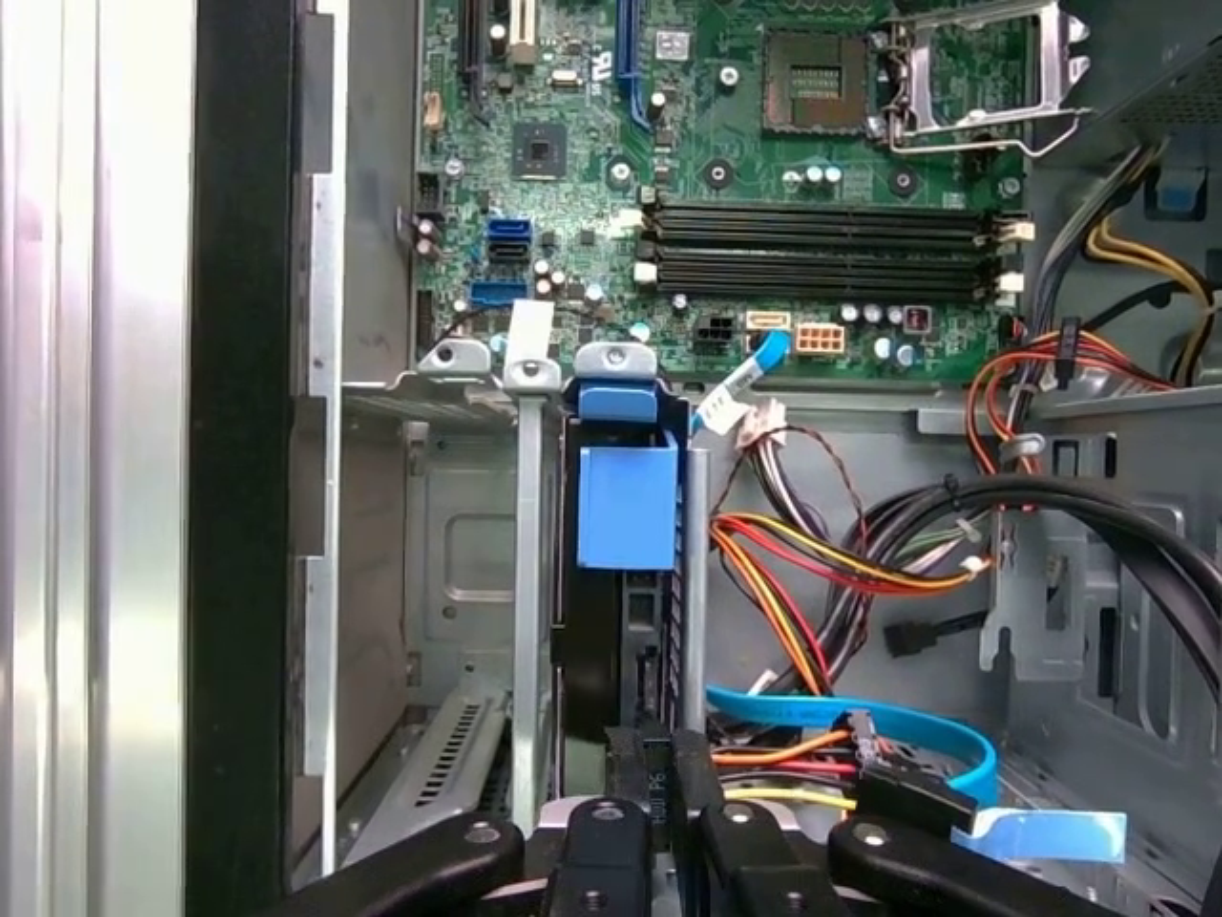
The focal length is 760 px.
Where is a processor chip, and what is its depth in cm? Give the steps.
Pixel: (812, 67)
Opposite edges: (765, 81), (866, 84)
Span in the image = √((866 − 765)² + (84 − 81)²) = 101 px
Actual span ≈ 4.1 cm
Distance = focal length × actual span / span in the image = 760 × 4.1 / 101 = 30.9 cm
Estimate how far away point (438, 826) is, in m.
0.105
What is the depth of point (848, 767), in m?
0.162
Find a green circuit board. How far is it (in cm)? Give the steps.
Pixel: (575, 195)
Opposite edges: (428, 183), (1020, 194)
Span in the image = √((1020 − 428)² + (194 − 183)²) = 592 px
Actual span ≈ 23.7 cm
Distance = focal length × actual span / span in the image = 760 × 23.7 / 592 = 30.4 cm
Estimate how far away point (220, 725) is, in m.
0.144
